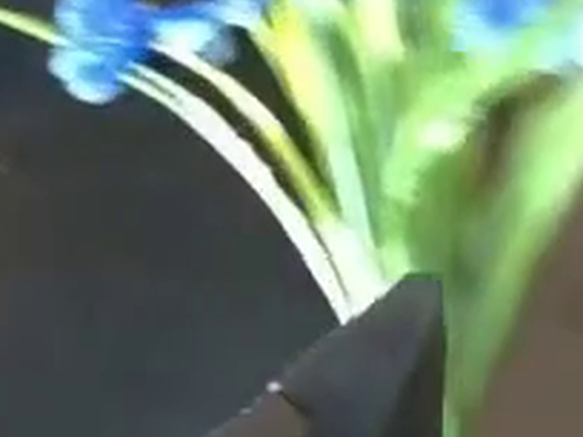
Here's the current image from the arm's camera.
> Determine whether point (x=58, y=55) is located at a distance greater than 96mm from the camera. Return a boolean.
True
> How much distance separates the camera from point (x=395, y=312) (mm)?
About 91mm from the camera.
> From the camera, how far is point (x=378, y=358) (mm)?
It's roughly 81mm from the lens.
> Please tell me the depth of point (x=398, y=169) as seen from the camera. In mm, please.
Depth: 201mm.
